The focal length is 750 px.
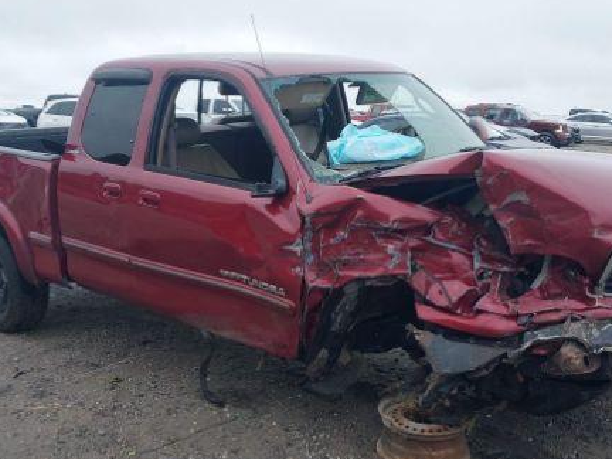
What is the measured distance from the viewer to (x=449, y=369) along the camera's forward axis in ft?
9.94

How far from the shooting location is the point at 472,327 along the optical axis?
299cm

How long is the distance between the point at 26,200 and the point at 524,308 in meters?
3.58

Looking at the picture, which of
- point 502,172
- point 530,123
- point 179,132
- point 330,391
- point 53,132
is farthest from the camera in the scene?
point 530,123

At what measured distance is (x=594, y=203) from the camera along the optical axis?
2.92 meters

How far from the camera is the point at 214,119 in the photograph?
5.21 m

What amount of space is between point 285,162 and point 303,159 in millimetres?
96

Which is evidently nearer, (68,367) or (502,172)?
(502,172)

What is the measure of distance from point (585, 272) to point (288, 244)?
53.4 inches

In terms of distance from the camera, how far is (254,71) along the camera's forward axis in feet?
13.7

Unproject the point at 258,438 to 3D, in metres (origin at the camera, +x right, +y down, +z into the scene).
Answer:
(-0.25, 1.12, 3.99)

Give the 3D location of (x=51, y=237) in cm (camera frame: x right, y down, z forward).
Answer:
(-167, 5, 500)

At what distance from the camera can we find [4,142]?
6744mm

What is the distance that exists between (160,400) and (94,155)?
158 cm

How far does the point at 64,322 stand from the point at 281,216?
10.2 ft

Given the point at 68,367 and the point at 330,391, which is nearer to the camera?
the point at 330,391

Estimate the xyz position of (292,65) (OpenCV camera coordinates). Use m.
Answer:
(-0.08, -0.95, 4.39)

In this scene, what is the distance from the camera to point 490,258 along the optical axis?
318 centimetres

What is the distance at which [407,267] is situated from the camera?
10.6ft

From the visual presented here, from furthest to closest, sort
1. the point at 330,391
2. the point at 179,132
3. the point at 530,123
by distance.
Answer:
the point at 530,123
the point at 179,132
the point at 330,391

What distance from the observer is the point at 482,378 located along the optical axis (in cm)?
316

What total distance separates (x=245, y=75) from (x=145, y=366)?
2107 millimetres

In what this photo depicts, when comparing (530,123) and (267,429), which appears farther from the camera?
(530,123)
